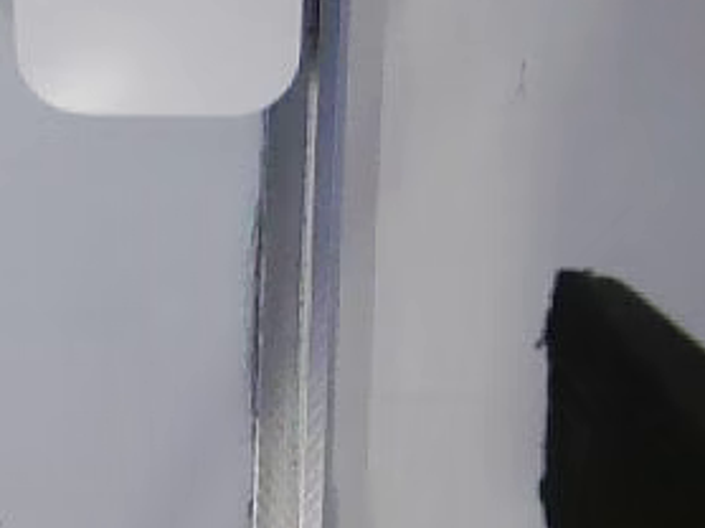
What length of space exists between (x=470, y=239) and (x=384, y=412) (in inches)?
1.92

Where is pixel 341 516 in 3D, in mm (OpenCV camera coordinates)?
(-3, 63, 329)

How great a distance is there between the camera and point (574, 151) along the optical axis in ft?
1.025

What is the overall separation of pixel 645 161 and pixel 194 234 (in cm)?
11.3

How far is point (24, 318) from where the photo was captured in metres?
0.298

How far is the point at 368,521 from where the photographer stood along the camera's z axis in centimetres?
33.0

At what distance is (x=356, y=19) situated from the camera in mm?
298

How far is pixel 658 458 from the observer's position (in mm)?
100

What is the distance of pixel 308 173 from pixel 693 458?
0.207 meters

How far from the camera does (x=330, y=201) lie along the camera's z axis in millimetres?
298

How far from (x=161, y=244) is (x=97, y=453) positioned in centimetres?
5.4

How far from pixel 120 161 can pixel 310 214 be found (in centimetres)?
4.7

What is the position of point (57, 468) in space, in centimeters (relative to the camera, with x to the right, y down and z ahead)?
(-7.2, 4.9, 30.7)

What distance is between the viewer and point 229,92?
26.0 centimetres

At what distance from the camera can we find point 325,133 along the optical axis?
0.964 feet

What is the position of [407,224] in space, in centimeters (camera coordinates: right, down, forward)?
(1.3, -1.0, 31.2)

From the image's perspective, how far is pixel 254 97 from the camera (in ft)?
0.855

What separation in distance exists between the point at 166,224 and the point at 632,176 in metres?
0.116
